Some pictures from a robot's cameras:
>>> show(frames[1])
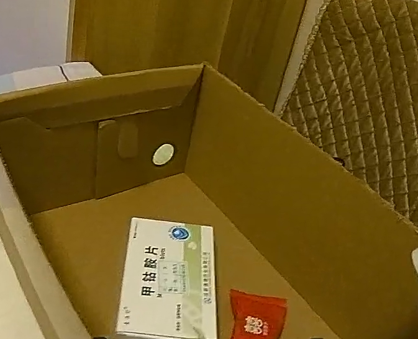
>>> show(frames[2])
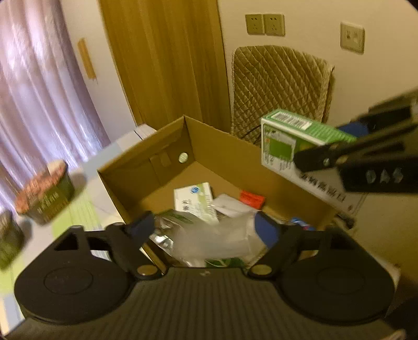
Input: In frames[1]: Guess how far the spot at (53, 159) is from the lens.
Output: 385 millimetres
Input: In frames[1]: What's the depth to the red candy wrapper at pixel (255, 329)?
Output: 329 millimetres
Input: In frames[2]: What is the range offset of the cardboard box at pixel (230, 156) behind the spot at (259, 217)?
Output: 231 millimetres
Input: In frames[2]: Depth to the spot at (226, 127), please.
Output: 1044 millimetres
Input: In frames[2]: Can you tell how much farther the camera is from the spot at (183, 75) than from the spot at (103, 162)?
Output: 159 millimetres
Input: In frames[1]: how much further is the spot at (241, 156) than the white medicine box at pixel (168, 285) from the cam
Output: 77 millimetres
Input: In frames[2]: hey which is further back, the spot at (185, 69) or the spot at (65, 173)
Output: the spot at (185, 69)
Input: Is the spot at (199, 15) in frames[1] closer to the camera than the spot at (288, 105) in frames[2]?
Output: no
